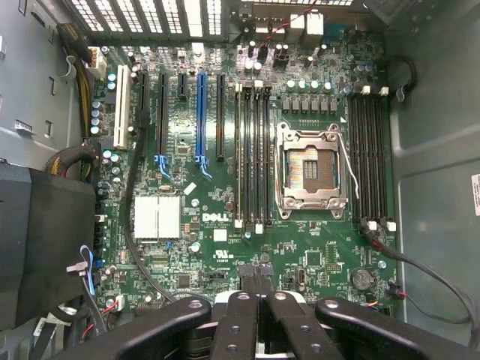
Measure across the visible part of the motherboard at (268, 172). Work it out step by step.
Actual size ≈ 31.1 cm
Edges: (99, 179), (390, 168)
Apparent size = √((390 - 99)² + (179 - 168)²) = 291 px
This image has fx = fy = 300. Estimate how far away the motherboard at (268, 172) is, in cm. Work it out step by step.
Distance from the camera = focal length × actual size / apparent size = 300 × 31.1 / 291 = 32.1 cm
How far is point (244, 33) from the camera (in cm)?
32.6
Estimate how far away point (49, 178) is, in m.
0.21
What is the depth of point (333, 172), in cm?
31.6
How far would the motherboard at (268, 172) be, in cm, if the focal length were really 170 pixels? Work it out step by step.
Distance from the camera = focal length × actual size / apparent size = 170 × 31.1 / 291 = 18.2 cm
